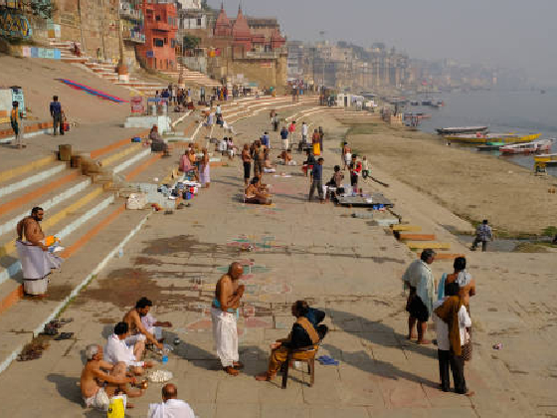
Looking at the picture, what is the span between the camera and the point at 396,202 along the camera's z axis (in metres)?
19.2

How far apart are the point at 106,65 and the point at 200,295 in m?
31.9

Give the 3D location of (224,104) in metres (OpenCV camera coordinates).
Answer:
(-4.04, -7.85, 39.42)

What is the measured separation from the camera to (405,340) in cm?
729

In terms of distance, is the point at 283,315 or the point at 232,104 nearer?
the point at 283,315

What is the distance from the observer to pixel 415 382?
6214 mm

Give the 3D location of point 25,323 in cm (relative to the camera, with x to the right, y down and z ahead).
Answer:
(-324, 147, 685)

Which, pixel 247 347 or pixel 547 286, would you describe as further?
pixel 547 286

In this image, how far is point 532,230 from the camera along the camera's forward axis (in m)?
19.1

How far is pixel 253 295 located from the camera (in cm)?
855

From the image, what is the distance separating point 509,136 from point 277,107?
82.8 feet

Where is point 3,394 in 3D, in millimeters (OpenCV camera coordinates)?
(-2870, 1938, 5589)

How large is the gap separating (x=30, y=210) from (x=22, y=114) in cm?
497

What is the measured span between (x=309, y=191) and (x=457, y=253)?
579 centimetres

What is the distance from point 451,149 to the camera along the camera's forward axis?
41927 mm

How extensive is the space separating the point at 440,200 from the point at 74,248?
17.7 m

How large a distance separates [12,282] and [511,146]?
4592 centimetres

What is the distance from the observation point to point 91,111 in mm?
23345

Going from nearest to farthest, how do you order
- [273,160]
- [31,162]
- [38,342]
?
1. [38,342]
2. [31,162]
3. [273,160]

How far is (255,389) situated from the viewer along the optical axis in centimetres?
593

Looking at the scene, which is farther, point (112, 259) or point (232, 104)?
point (232, 104)

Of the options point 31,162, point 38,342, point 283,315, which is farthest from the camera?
point 31,162

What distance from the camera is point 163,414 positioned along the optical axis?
4657 millimetres
